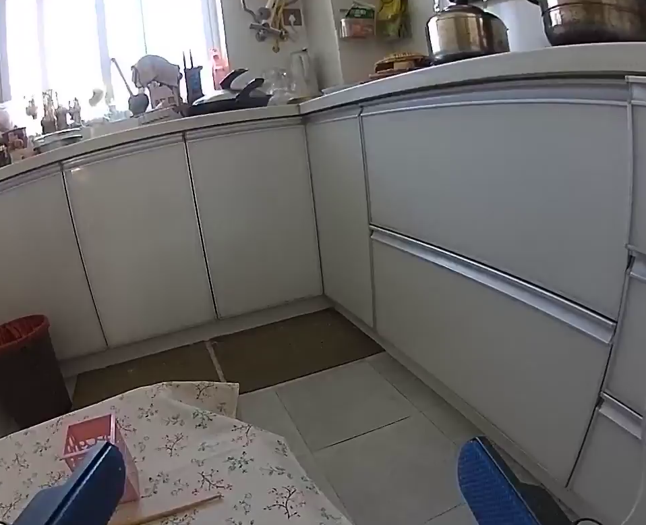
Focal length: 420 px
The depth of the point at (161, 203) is 49.1 in.
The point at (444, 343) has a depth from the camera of 35.5 in.
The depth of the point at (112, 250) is 47.8 in.
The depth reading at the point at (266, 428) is 37.9 in.
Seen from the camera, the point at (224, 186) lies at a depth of 51.9 in.
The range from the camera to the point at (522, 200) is 24.1 in.
